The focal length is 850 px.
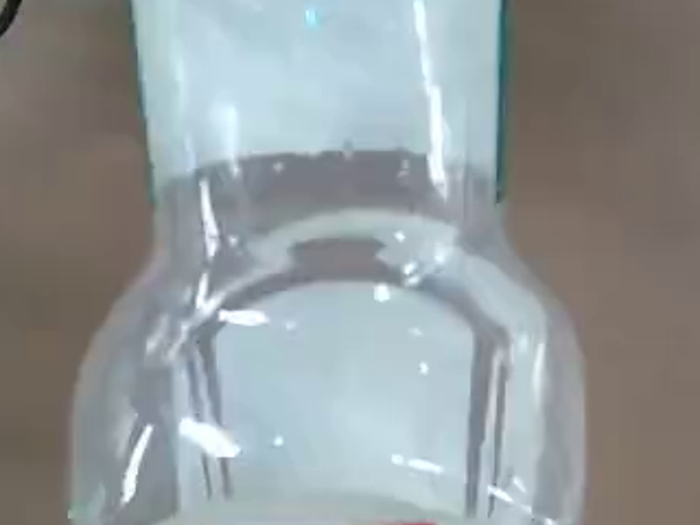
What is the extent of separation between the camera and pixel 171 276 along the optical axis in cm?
16.3

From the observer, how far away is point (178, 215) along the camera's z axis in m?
0.177

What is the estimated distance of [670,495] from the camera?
54.2 cm

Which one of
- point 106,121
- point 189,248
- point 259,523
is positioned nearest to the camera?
point 259,523

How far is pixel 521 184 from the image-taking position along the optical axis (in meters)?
0.557

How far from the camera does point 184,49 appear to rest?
173 mm

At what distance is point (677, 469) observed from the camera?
0.540 metres

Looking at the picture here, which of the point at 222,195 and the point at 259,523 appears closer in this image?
the point at 259,523

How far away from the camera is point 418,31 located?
0.567 ft

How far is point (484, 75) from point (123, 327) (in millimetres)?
92

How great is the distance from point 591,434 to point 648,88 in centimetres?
23.0

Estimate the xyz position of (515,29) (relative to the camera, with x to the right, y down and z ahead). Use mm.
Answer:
(109, -153, 555)

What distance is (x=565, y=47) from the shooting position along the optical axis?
54.8 cm

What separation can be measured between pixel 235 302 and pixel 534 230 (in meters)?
0.435

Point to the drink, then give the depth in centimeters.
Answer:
(333,401), 12.8 centimeters

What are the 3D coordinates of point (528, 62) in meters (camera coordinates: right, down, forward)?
(0.117, -0.131, 0.553)

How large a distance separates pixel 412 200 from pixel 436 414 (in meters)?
0.061

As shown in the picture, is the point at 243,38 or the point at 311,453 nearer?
the point at 311,453
